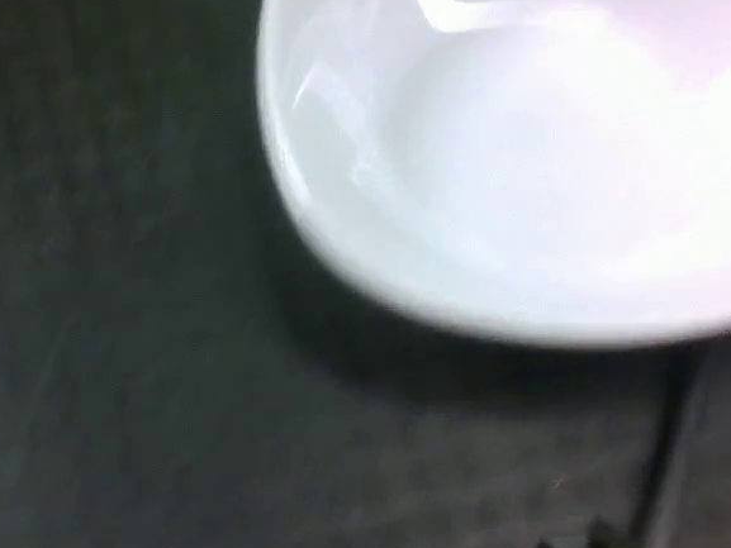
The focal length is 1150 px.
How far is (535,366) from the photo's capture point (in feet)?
0.83

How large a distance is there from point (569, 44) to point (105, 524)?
0.16 meters

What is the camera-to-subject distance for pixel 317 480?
9.46 inches

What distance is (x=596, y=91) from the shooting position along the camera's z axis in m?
0.29

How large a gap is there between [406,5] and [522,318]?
0.09 m

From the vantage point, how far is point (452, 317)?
24.0cm

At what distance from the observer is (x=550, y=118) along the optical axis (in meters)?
0.28

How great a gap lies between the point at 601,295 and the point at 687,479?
0.137 feet

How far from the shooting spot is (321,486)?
0.786 ft

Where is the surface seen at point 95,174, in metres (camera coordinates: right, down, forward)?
(-0.065, -0.024, 0.272)

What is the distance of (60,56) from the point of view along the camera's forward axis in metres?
0.29

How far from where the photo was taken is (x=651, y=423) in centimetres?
24.9

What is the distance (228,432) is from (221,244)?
0.151 feet

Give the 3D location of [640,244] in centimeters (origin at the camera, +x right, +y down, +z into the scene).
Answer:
(6.1, -0.6, 26.6)

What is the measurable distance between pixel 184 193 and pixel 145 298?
29mm

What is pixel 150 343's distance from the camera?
253mm

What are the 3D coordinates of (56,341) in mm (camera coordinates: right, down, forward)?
(-69, 15, 252)

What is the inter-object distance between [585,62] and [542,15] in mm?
16
